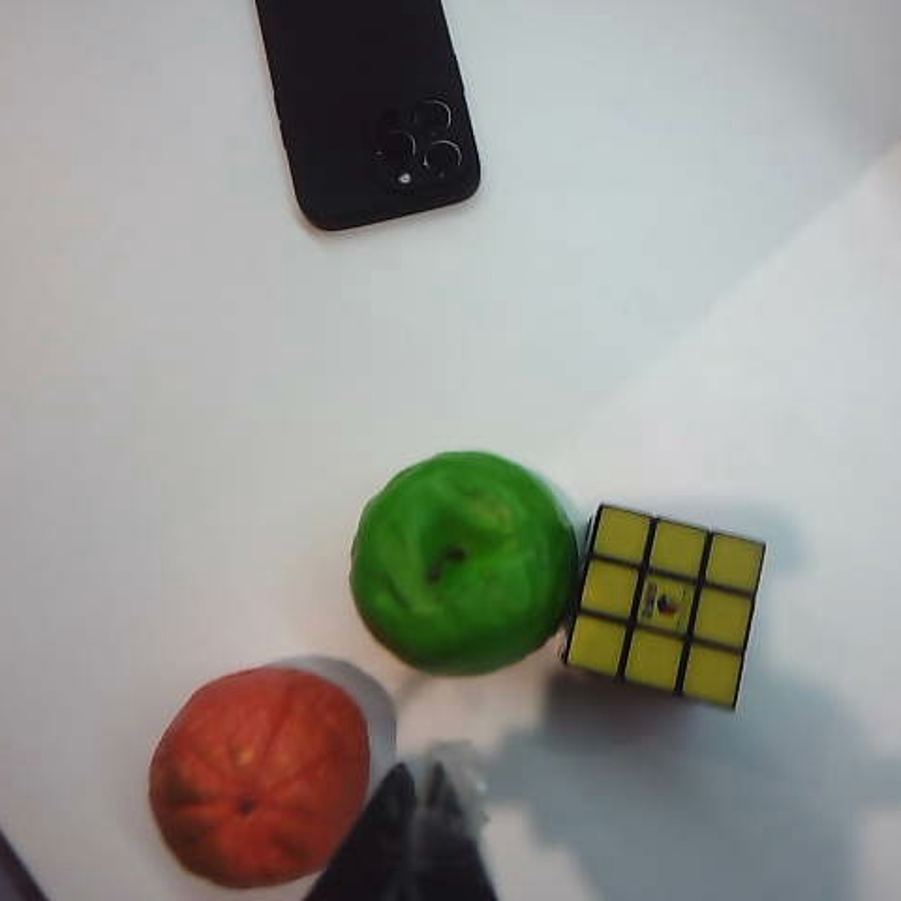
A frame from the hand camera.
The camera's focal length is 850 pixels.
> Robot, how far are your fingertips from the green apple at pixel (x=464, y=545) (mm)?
183 millimetres
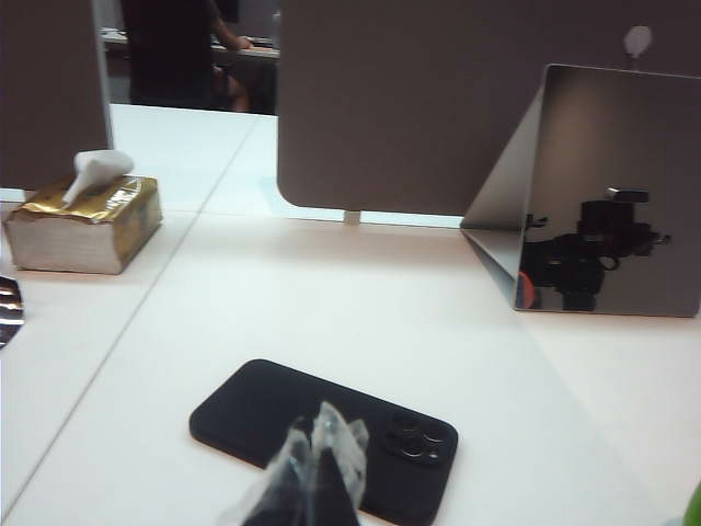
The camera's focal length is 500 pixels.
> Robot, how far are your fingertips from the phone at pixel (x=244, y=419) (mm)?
242 millimetres
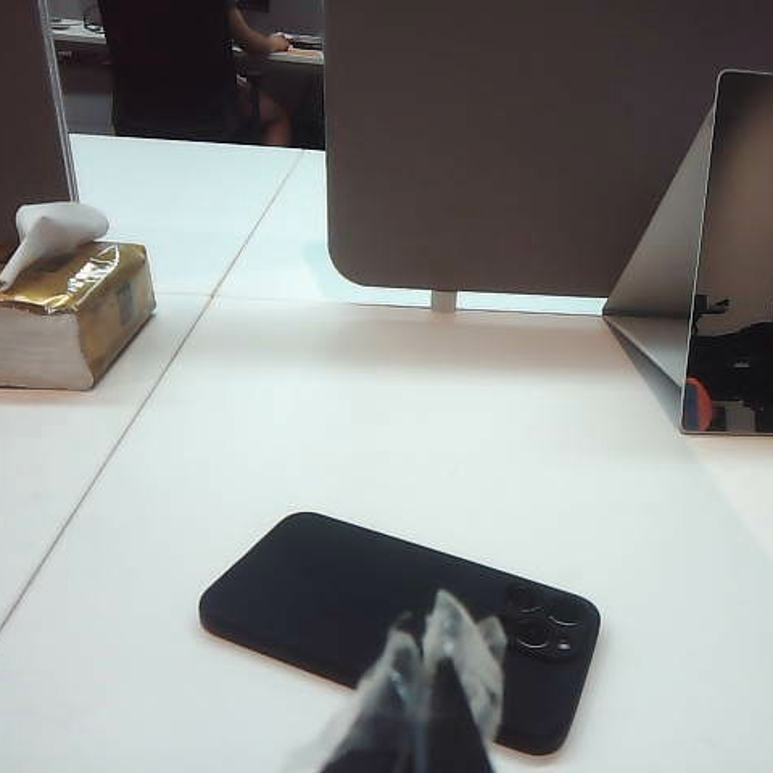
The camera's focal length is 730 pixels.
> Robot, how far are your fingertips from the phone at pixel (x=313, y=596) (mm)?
241 millimetres
